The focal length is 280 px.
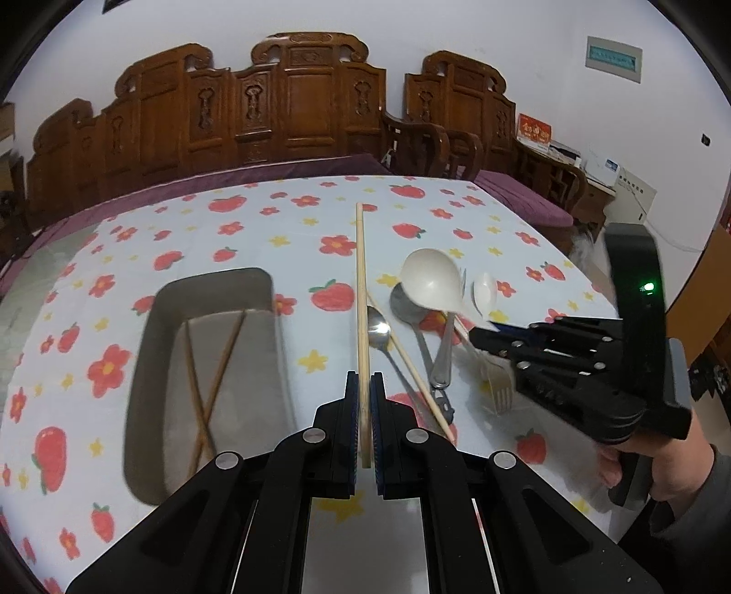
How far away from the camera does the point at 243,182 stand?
2.854 ft

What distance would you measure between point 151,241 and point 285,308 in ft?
1.067

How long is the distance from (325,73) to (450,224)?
3.441 ft

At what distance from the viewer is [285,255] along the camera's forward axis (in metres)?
0.366

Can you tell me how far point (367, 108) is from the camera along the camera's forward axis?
104.6 cm

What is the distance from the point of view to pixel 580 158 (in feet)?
4.090

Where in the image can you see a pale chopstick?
(361, 293)

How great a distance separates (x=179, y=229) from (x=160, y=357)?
0.314m

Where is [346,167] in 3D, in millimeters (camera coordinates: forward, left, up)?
(1019, 73, 574)

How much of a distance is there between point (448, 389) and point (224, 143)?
127.4 centimetres

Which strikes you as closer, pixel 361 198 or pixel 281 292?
pixel 281 292

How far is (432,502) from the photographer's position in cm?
5.0

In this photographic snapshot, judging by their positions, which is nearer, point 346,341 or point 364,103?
point 346,341

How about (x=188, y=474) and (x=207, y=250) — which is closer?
(x=188, y=474)

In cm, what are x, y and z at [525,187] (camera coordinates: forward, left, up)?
(115.8, -81.4, 62.4)

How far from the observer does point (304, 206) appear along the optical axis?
0.482 meters

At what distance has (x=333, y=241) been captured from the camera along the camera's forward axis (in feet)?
1.311

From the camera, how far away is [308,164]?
102.5cm
